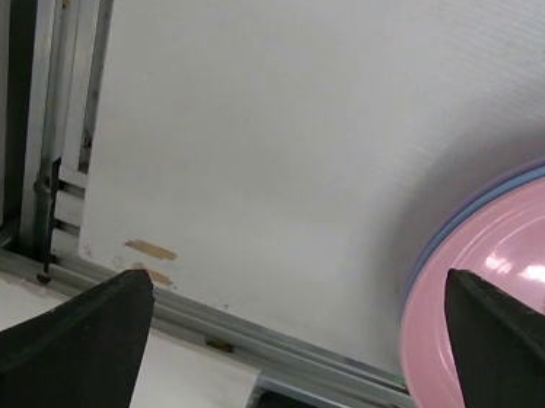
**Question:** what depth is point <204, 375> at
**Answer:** It's roughly 14.9 inches from the lens.

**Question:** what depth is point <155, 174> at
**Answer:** It's roughly 12.6 inches from the lens.

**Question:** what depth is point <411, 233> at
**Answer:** It's roughly 11.8 inches from the lens.

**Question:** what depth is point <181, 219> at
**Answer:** It's roughly 13.0 inches from the lens.

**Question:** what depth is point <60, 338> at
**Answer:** It's roughly 3.9 inches from the lens.

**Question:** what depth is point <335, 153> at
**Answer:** It's roughly 11.4 inches from the lens.

